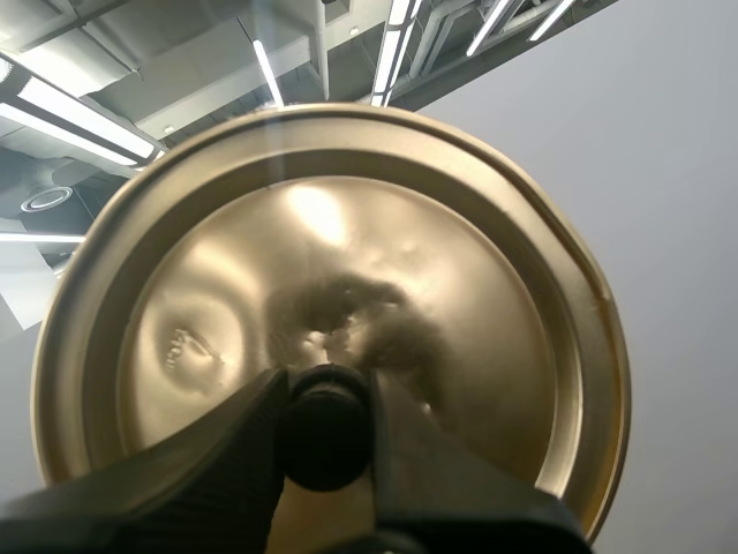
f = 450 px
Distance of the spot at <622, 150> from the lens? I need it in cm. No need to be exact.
50 centimetres
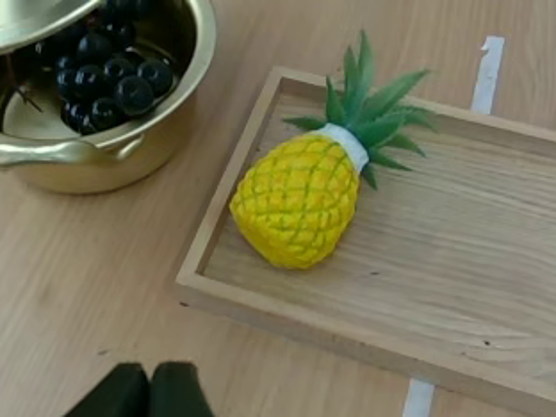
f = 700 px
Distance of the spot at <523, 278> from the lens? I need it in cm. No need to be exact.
37 centimetres
